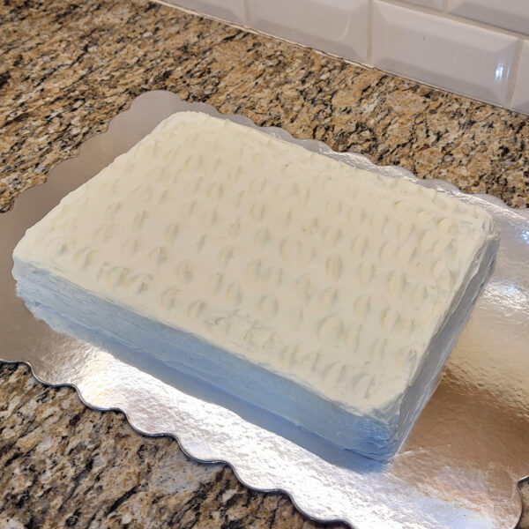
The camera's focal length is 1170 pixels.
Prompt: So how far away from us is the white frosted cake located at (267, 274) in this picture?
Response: Roughly 841 mm from the viewpoint.

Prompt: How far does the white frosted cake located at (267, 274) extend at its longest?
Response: My estimate is 320 mm.

